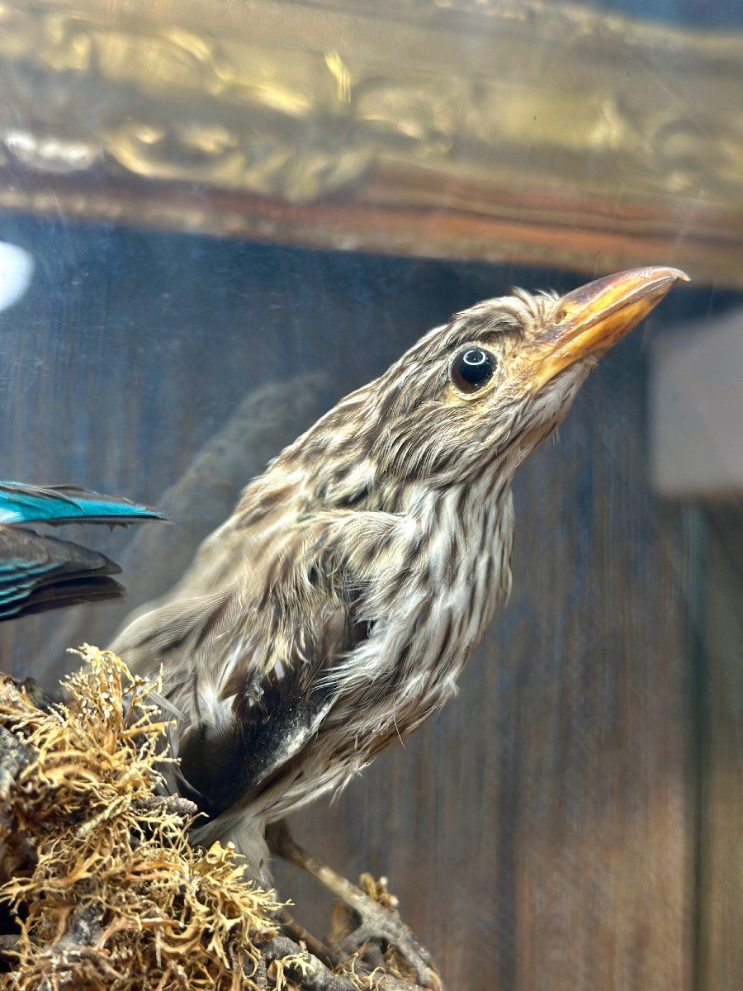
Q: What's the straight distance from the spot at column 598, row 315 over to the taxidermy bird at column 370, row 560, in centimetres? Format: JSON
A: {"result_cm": 4.9}
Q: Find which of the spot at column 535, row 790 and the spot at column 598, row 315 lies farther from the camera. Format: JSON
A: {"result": "spot at column 535, row 790"}
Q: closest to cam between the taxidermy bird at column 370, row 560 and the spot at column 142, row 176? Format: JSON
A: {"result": "taxidermy bird at column 370, row 560"}
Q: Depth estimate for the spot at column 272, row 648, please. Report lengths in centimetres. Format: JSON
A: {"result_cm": 14.2}
